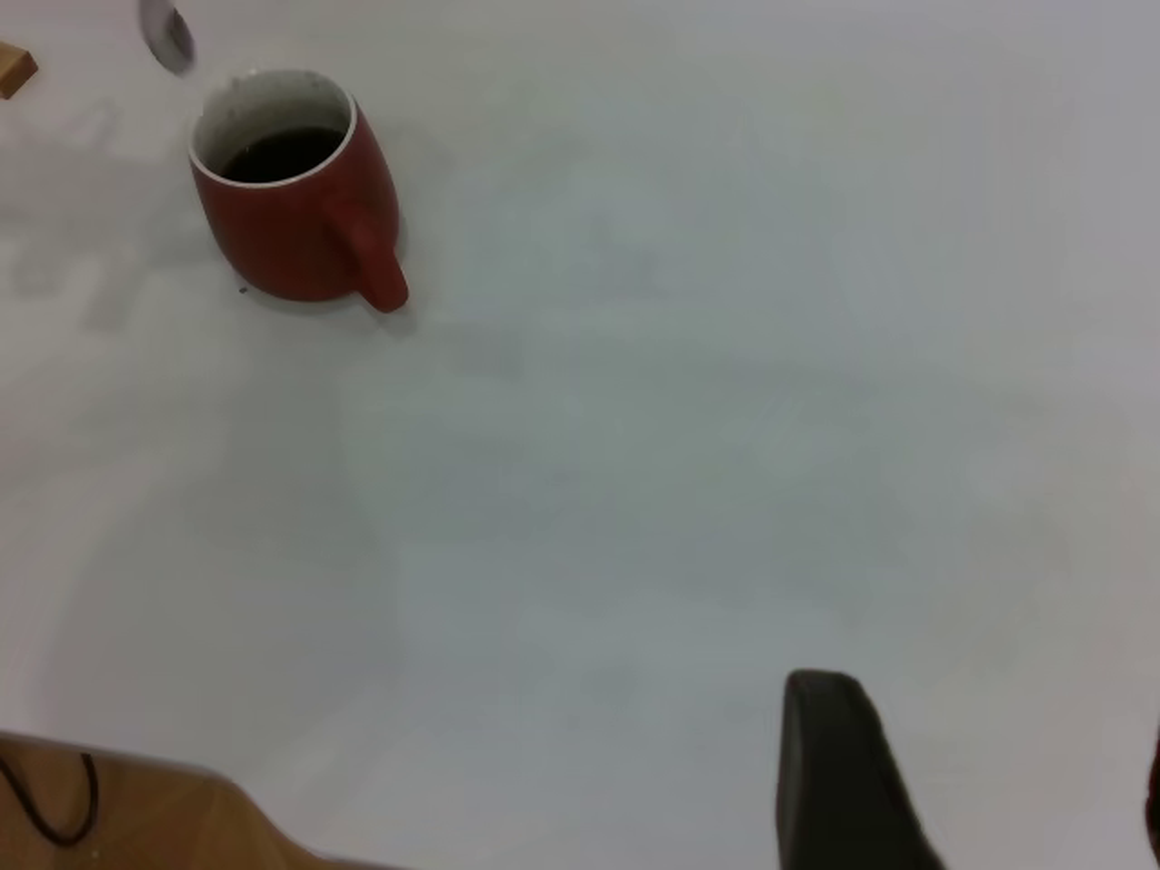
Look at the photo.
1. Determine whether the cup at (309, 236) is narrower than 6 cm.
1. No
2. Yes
1
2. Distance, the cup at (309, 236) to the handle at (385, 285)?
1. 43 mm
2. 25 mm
1
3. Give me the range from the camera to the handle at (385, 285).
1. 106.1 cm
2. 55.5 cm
2
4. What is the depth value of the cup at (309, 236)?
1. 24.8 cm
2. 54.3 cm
2
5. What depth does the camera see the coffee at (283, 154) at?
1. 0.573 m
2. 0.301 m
1
